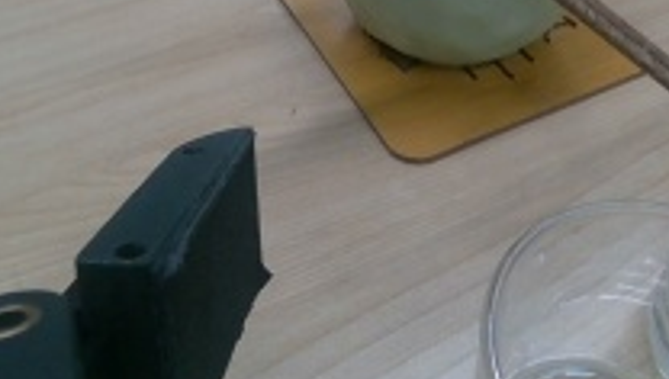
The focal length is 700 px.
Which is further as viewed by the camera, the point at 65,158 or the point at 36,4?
the point at 36,4

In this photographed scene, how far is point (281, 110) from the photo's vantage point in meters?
0.29

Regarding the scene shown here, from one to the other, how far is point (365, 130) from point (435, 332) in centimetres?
9.3

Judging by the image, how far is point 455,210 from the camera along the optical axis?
26.1 centimetres

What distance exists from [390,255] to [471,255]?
0.094 ft

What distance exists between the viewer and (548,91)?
29.4 cm

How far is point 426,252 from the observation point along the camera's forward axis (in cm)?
25.0

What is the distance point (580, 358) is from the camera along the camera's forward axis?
0.20m

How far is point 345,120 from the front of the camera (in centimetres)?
29.0

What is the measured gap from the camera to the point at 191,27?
1.083 feet

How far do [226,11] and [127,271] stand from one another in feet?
0.94

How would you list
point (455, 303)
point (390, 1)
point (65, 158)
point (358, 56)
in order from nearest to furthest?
point (455, 303) < point (390, 1) < point (65, 158) < point (358, 56)

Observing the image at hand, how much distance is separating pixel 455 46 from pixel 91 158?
0.15 meters

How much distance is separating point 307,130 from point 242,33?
0.07 meters

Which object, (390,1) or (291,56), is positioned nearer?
(390,1)

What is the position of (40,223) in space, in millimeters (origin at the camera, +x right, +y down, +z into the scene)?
(-105, 11, 263)

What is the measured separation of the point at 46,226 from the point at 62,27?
0.12 m

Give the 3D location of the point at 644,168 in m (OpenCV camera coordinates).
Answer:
(0.125, -0.008, 0.270)

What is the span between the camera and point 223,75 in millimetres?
310

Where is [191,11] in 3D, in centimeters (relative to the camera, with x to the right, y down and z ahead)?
(-6.8, -8.6, 33.8)

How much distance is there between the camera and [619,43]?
0.21 metres

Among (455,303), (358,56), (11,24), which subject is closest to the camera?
(455,303)

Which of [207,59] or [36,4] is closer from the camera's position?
[207,59]
